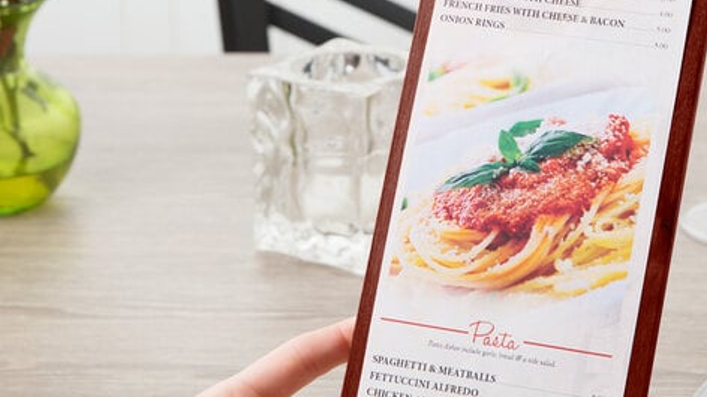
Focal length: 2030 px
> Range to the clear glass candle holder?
1024mm
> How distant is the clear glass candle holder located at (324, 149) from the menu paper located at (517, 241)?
231mm
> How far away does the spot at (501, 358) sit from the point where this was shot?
804mm
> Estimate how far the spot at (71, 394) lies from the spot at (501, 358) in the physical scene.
224mm
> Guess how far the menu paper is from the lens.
816mm
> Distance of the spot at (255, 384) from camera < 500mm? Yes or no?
No
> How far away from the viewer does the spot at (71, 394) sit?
917mm
